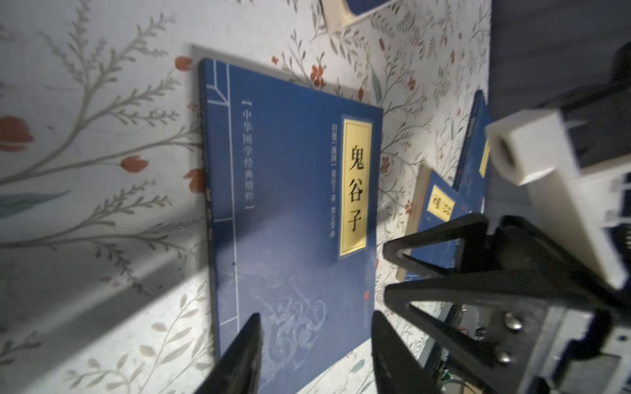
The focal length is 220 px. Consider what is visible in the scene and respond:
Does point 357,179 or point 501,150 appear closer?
point 501,150

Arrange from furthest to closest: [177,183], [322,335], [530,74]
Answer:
1. [530,74]
2. [322,335]
3. [177,183]

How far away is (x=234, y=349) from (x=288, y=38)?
0.14m

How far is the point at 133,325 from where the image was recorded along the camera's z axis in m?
0.09

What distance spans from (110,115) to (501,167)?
0.19 m

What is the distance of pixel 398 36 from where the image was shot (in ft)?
0.67

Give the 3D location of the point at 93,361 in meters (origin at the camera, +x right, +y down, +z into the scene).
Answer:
(-0.086, 0.059, 0.085)

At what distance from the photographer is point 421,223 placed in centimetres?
26.7

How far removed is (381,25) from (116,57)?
18.7 cm

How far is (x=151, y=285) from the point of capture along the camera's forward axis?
96 millimetres

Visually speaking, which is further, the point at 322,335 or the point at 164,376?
the point at 322,335

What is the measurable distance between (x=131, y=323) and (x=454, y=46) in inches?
16.28

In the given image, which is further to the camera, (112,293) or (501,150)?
(501,150)

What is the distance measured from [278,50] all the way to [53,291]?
0.448 ft

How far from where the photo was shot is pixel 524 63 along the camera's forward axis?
1.373ft

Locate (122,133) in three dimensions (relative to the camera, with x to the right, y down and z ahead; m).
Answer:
(-0.073, -0.022, 0.083)

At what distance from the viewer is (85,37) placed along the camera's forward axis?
0.243 ft

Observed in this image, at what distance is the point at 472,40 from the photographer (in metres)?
0.35

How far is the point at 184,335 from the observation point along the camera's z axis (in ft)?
0.35

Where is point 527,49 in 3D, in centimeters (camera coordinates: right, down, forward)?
(39.0, -25.5, 40.9)

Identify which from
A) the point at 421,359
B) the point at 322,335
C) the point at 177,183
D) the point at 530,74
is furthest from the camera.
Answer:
the point at 530,74

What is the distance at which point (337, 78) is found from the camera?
0.517 ft
